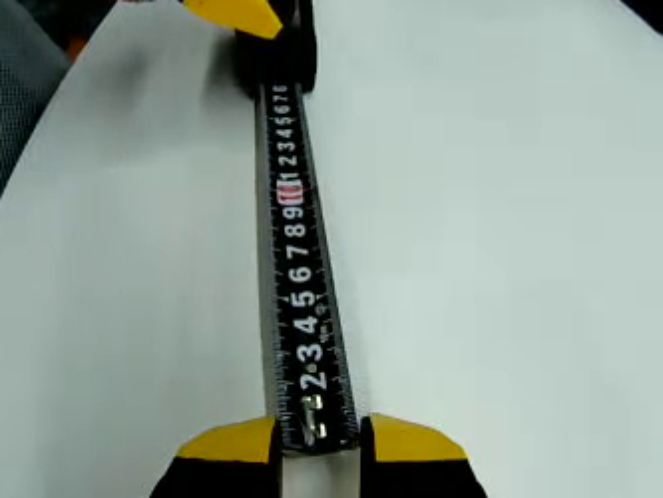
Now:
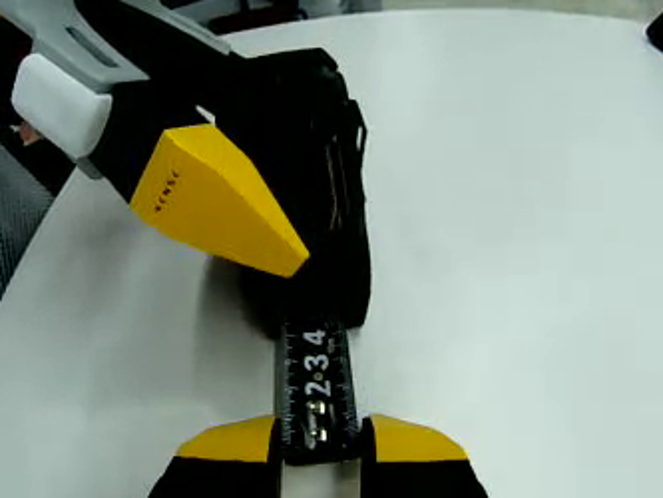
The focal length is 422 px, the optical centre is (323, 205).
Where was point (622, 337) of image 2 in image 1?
[499, 114]
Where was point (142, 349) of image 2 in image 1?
[161, 129]
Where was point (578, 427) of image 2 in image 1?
[465, 155]
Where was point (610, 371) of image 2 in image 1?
[489, 130]
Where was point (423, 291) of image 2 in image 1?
[357, 86]
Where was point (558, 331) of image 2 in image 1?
[451, 107]
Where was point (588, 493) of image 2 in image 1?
[477, 192]
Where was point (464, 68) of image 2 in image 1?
out of view
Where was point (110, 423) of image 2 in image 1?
[138, 172]
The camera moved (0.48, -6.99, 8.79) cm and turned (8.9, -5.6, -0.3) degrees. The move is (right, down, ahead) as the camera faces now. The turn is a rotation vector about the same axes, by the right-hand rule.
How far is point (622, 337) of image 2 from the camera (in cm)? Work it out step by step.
In image 1: (499, 114)
Lens distortion: too large to triangulate
Depth: about 13.1 cm
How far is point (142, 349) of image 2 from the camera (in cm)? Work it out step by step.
In image 1: (161, 129)
Lens distortion: too large to triangulate
Depth: about 16.2 cm
